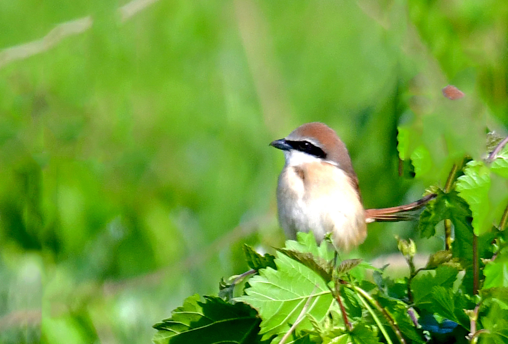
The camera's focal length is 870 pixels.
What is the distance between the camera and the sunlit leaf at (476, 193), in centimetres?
It's about 42.2 cm away.

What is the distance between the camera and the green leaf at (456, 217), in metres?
Roughly 0.449 m.

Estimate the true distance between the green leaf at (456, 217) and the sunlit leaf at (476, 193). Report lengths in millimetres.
30 mm

